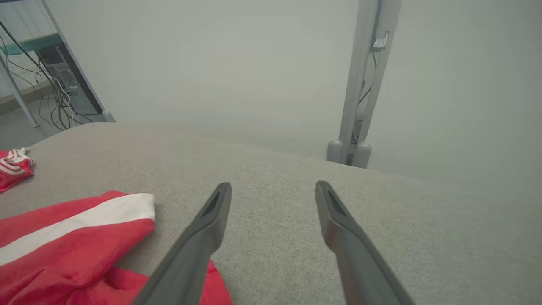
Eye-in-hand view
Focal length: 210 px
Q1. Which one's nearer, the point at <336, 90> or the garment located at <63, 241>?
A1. garment located at <63, 241>

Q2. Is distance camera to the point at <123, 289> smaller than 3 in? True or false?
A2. false

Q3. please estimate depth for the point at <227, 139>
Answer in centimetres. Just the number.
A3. 72.8

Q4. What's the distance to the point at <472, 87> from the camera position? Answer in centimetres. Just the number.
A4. 39.6

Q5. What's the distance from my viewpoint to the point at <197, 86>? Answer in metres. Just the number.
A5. 0.639

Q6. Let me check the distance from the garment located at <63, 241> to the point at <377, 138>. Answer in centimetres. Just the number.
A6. 60.5

